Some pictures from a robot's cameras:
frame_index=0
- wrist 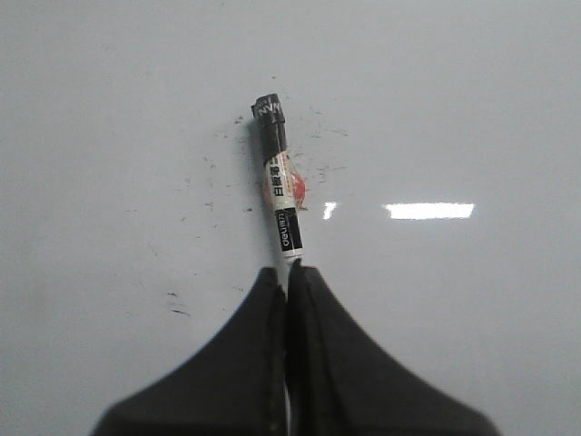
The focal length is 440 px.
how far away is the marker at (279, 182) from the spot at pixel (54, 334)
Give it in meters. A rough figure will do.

approx 0.19 m

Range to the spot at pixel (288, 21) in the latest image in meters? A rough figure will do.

That's 0.34 m.

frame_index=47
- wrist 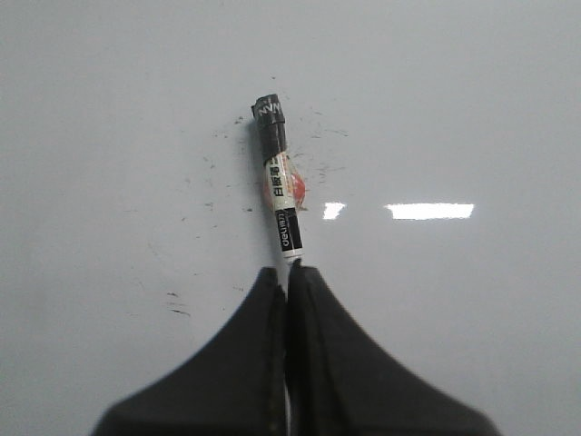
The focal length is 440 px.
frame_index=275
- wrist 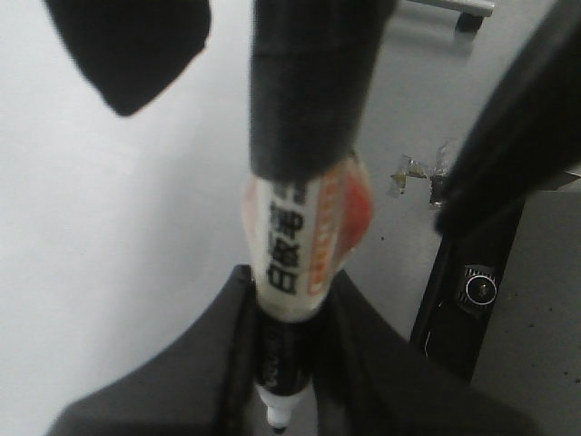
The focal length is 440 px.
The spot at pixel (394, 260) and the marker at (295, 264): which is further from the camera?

My answer is the spot at pixel (394, 260).

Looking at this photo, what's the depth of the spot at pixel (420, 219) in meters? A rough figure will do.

Roughly 0.99 m from the viewpoint.

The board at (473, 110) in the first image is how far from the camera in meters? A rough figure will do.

0.33 m.

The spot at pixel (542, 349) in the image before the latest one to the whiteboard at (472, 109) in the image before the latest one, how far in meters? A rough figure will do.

Roughly 0.18 m in a straight line.

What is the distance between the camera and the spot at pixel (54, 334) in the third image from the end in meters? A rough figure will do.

0.32 m.

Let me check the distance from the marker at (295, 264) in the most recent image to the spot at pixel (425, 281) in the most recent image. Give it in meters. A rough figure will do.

Roughly 0.94 m.

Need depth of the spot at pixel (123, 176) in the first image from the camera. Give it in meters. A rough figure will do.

That's 0.33 m.

